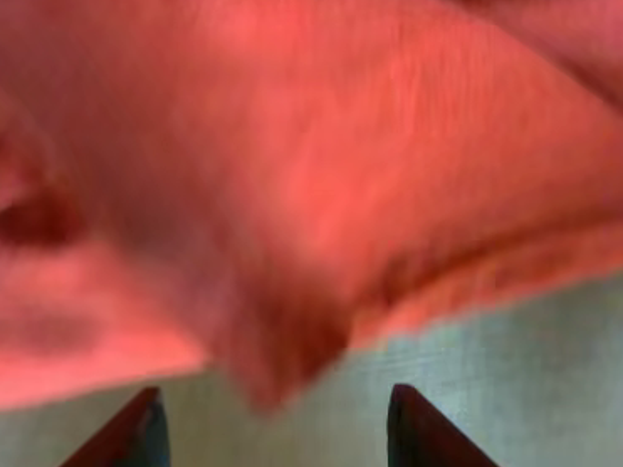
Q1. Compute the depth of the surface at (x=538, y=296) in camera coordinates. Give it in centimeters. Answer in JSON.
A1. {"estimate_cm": 15.2}

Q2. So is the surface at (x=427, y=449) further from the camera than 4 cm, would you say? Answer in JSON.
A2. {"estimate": true}

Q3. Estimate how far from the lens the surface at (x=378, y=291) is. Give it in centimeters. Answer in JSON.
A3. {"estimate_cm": 13.4}

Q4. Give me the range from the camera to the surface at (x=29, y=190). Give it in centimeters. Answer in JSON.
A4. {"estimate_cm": 9.6}

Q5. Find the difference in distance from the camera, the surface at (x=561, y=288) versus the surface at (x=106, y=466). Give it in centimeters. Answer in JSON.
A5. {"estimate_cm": 8.8}

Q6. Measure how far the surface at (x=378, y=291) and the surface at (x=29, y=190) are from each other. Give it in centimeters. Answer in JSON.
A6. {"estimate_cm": 8.0}

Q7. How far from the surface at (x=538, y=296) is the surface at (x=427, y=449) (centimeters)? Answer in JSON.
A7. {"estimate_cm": 9.4}

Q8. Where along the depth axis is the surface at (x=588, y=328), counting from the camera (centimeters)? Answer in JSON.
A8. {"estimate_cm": 16.2}

